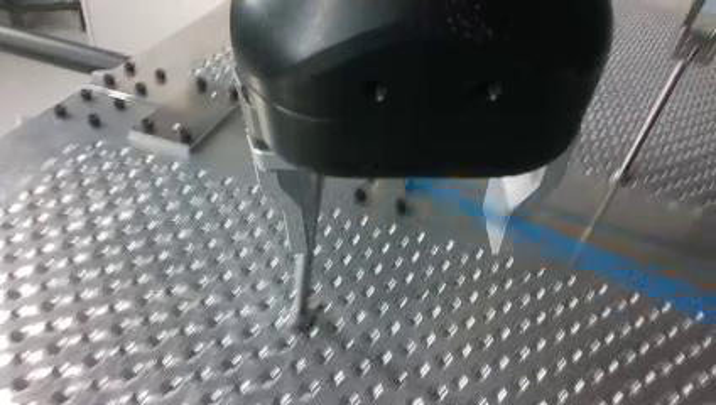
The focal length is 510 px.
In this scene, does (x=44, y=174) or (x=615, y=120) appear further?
(x=615, y=120)

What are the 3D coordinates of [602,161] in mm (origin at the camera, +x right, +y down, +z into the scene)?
(210, -51, 454)

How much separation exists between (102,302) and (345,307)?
0.419 ft

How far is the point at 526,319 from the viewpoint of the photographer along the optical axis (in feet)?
0.979

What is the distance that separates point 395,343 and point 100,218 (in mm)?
195

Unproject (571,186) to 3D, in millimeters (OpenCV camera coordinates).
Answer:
(167, -26, 415)

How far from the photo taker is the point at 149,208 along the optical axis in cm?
32.8

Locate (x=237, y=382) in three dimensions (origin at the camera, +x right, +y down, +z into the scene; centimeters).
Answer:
(-6.0, 7.8, 24.5)

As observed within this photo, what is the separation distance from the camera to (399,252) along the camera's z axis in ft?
1.077

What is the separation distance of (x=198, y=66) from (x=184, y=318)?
29.9cm

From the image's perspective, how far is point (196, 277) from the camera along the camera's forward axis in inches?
11.43

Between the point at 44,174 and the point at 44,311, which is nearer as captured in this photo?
the point at 44,311

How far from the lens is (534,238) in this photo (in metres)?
0.358

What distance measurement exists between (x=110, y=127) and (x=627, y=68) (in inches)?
22.94

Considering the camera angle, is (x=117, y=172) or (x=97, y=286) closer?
(x=97, y=286)

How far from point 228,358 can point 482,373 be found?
0.129 metres

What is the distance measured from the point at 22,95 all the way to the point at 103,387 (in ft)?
5.945

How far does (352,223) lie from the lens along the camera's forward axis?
1.128 feet

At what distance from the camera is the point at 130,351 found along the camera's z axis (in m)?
0.250

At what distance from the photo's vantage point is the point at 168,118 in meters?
0.400

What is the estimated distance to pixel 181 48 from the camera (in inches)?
20.08

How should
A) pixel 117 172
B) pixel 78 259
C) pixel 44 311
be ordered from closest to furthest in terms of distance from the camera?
pixel 44 311, pixel 78 259, pixel 117 172

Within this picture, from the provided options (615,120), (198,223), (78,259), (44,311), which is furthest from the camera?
(615,120)
